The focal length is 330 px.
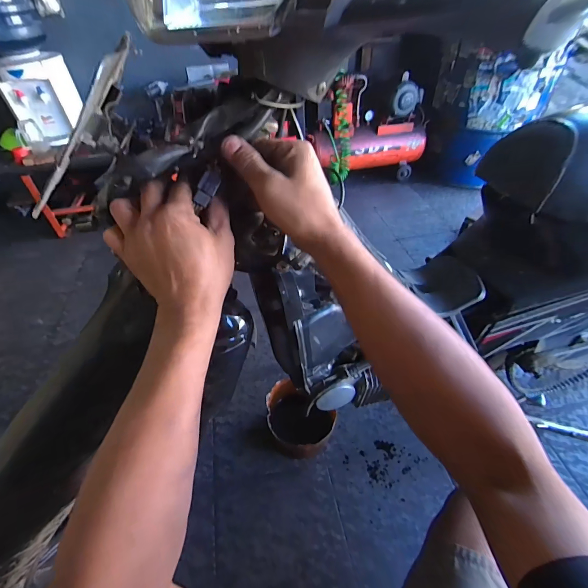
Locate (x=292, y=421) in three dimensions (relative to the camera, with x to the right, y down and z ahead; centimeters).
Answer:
(-0.3, 34.7, 88.9)

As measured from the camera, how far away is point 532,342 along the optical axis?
0.646 metres

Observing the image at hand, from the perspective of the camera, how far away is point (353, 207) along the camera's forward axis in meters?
1.772

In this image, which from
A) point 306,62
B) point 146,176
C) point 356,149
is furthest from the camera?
point 356,149

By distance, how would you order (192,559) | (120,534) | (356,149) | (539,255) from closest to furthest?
1. (120,534)
2. (539,255)
3. (192,559)
4. (356,149)

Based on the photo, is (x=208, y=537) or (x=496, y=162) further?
(x=208, y=537)

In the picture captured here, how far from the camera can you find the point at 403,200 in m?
1.780

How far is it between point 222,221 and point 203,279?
0.062 m

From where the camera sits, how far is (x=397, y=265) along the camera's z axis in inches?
50.42

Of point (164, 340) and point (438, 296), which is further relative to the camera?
point (438, 296)

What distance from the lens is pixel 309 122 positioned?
1.689 meters

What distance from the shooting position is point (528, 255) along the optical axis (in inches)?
20.58

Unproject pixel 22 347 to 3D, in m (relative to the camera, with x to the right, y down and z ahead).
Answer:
(-1.002, 0.198, 1.203)

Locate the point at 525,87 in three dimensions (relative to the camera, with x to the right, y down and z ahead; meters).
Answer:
(1.075, -0.958, 1.513)

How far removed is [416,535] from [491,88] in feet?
5.920

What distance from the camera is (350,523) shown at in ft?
2.495

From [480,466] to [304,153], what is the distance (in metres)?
0.290

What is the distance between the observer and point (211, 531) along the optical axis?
75.8cm

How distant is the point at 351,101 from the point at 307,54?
5.509 feet

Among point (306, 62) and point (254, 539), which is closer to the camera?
point (306, 62)

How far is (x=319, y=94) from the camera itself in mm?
294

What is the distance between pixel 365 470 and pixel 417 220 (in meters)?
1.217

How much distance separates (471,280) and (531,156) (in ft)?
0.637
